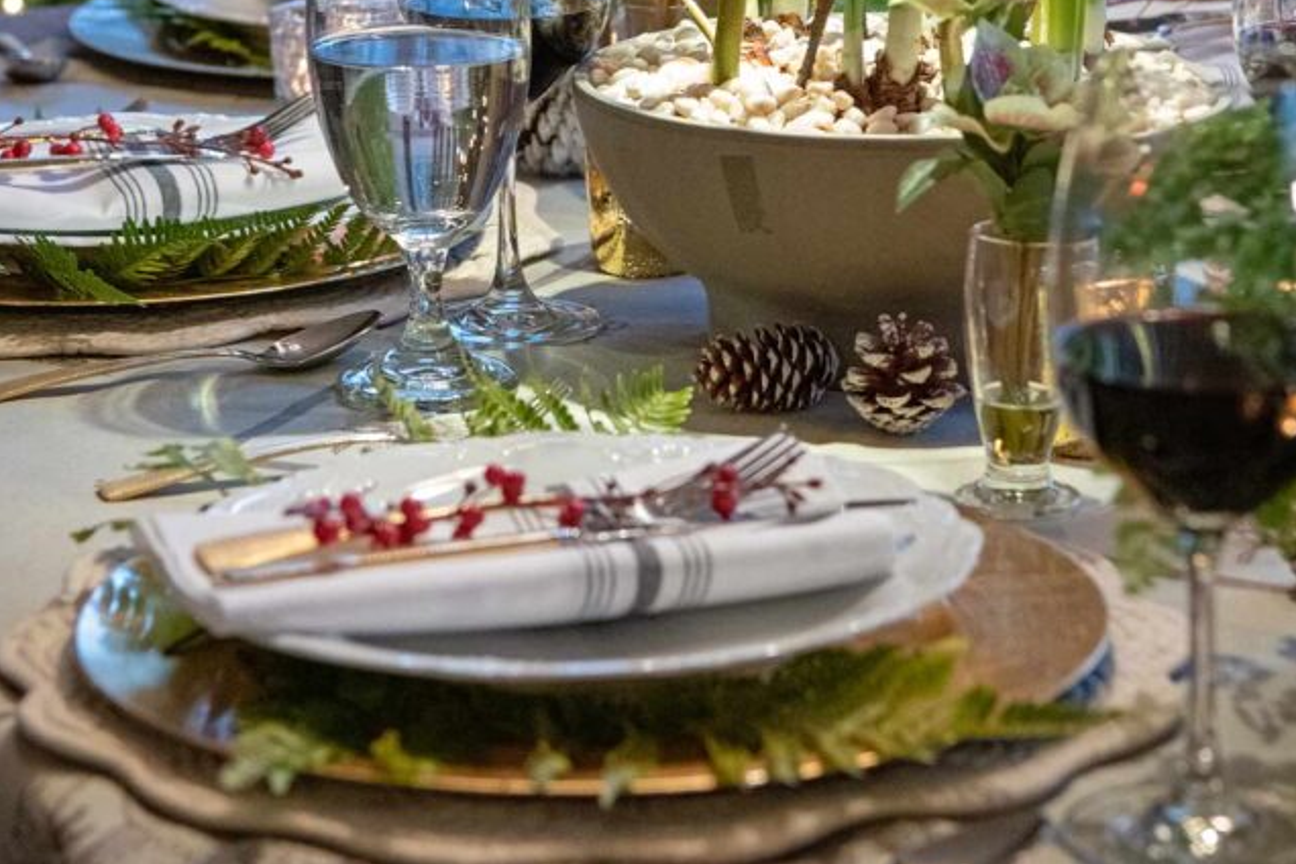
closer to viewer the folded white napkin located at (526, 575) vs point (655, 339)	The folded white napkin located at (526, 575).
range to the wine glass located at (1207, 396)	1.22m.
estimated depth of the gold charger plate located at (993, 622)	1.34m.
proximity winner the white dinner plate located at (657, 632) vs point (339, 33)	The white dinner plate located at (657, 632).
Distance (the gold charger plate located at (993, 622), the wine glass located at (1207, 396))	0.16m.
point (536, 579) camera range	1.29m.
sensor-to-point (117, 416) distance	1.64m.
